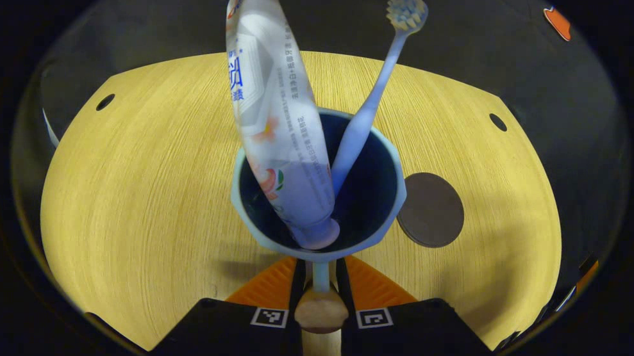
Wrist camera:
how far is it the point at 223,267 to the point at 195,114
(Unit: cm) ~21.7 cm
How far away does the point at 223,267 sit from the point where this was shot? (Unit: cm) ~15.0 cm
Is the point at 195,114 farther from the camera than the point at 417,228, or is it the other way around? the point at 195,114
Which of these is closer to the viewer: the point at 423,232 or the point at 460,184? the point at 423,232
